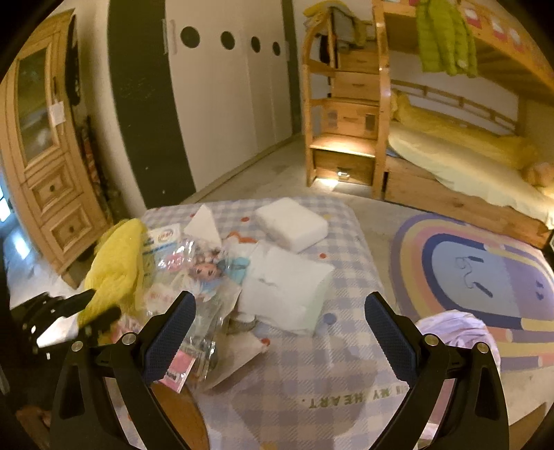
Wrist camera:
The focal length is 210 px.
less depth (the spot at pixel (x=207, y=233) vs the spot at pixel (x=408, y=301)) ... the spot at pixel (x=207, y=233)
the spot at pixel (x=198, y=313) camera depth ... 17 centimetres
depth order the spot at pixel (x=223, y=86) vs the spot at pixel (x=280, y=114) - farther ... the spot at pixel (x=280, y=114)
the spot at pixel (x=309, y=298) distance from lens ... 19 centimetres
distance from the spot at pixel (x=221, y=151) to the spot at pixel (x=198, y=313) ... 147 centimetres
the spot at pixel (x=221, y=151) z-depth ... 142 centimetres
